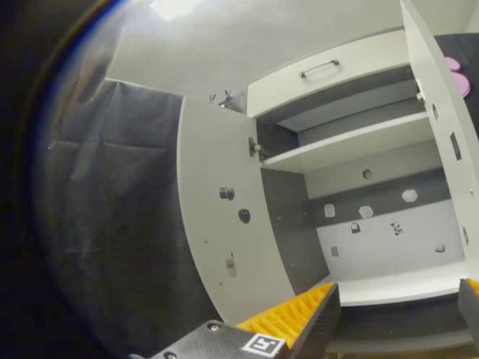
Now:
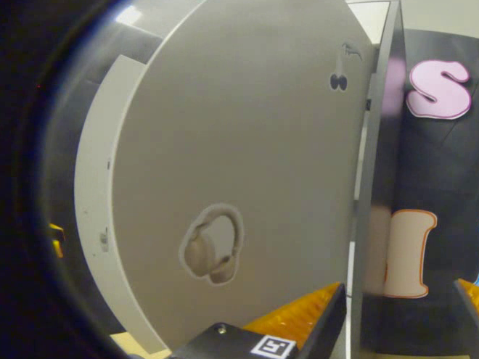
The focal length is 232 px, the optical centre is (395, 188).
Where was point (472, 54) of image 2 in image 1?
[455, 48]
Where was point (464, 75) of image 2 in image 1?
[456, 65]
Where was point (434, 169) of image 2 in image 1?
hidden
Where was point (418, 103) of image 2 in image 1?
hidden
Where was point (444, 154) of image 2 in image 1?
hidden
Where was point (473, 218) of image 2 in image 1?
out of view
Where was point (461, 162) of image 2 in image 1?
out of view
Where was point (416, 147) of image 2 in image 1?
hidden
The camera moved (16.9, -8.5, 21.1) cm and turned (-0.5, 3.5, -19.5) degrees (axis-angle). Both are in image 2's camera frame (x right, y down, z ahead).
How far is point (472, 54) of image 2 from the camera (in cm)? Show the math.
Same point in image 1: (455, 48)
Lens distortion: too large to triangulate
Depth by eye ≈ 62.9 cm
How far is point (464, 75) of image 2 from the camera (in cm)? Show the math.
Same point in image 1: (456, 65)
Lens distortion: too large to triangulate
Depth by eye ≈ 62.9 cm
